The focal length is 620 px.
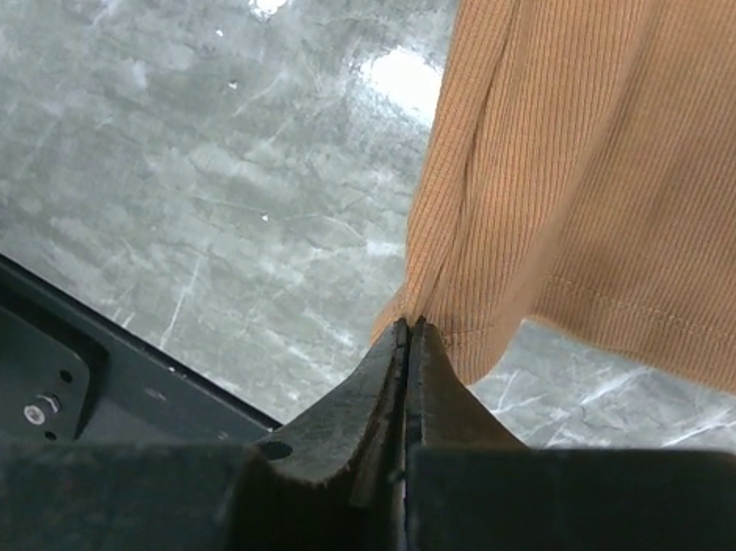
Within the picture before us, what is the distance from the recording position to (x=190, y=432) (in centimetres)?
27.3

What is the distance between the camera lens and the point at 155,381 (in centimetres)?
26.7

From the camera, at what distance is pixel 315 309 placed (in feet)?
0.738

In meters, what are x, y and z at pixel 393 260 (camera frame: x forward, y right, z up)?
(0.205, 0.009, 0.005)

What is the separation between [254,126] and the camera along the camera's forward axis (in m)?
0.203

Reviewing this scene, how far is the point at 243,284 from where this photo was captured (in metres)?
0.232

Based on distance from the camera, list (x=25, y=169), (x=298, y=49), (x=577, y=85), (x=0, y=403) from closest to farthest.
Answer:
(x=577, y=85)
(x=298, y=49)
(x=25, y=169)
(x=0, y=403)

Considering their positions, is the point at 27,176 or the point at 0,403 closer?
the point at 27,176

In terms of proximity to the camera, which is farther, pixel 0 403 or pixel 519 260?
pixel 0 403

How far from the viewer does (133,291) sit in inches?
9.93

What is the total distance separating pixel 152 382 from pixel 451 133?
0.173 metres

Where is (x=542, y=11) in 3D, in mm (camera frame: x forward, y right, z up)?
(149, 44, 66)

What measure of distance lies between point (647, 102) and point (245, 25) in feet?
0.394

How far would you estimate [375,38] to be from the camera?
0.580ft

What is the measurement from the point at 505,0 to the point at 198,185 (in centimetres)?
12.2

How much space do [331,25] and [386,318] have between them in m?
0.095

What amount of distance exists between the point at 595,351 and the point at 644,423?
0.103 ft

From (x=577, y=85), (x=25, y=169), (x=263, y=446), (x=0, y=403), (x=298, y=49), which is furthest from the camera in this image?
(x=0, y=403)

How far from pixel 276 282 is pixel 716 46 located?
0.157m

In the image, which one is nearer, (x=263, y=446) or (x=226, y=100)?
(x=263, y=446)

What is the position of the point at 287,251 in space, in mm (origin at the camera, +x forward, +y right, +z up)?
(219, -28, 9)

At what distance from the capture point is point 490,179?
0.161m

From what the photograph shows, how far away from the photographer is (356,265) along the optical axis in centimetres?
21.1
